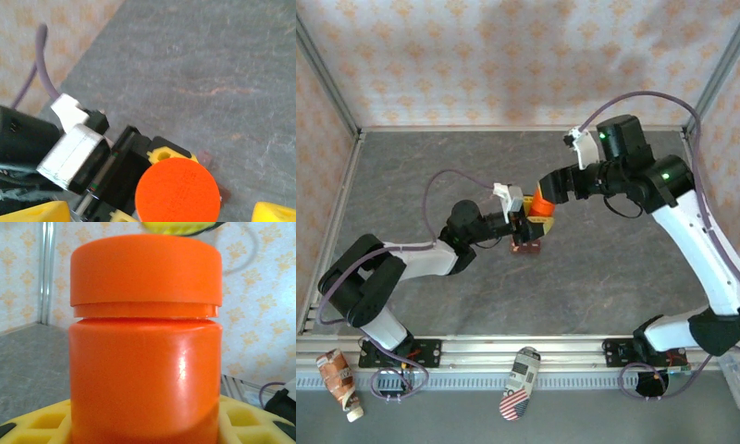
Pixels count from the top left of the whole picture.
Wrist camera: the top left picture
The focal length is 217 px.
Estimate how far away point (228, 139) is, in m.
0.426
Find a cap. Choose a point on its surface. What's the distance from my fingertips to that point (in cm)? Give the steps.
Where the fingertips would meet: pixel (161, 212), depth ≈ 9.3 cm
Cap: pixel (178, 201), depth ≈ 12.4 cm
Forward = object depth - fingertip depth = 12.4 - 9.3 = 3.1 cm
Right of the fingertips ≈ 1.0 cm
Down from the fingertips ≈ 0.6 cm
Distance = √(forward² + right² + down²) = √(3.1² + 1.0² + 0.6²) = 3.3 cm
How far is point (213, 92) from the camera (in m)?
0.473
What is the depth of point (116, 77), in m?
0.599
